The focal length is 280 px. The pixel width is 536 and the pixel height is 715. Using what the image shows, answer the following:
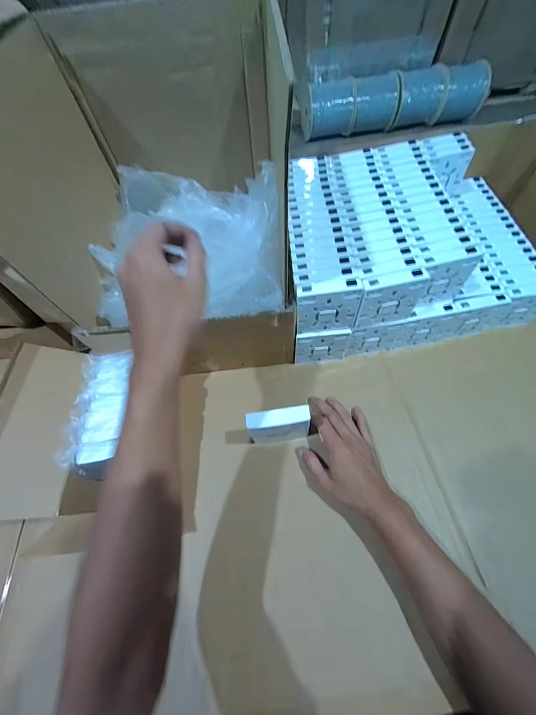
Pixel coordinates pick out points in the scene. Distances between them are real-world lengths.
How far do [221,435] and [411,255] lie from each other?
383 millimetres

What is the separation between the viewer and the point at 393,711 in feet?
0.980

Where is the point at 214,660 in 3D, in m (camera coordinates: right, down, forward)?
(-0.060, 0.342, 0.318)

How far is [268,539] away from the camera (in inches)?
14.92

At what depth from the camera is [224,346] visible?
1.549ft

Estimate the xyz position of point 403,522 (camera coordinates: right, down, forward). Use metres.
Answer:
(0.157, 0.191, 0.327)

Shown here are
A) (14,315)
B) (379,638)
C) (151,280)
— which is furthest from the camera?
(14,315)

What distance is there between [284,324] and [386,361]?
0.223 m

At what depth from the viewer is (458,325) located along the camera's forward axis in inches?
18.73

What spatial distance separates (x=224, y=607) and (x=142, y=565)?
196mm

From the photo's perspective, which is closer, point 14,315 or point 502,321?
point 14,315

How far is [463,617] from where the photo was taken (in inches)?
10.96

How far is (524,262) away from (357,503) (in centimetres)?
48.9

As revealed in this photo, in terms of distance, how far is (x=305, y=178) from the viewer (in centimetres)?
48.5

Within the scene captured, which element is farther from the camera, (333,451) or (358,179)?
(358,179)

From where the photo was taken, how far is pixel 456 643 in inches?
10.91

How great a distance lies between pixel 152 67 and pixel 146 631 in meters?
0.628

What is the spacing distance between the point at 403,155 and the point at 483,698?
0.717m

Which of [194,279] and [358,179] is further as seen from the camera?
[358,179]

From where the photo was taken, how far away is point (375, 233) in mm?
410

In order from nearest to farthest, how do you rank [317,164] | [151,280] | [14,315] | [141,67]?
[151,280] → [141,67] → [14,315] → [317,164]

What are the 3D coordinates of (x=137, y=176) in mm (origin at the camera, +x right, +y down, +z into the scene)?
(-219, -305, 474)

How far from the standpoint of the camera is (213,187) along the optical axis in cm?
50.7
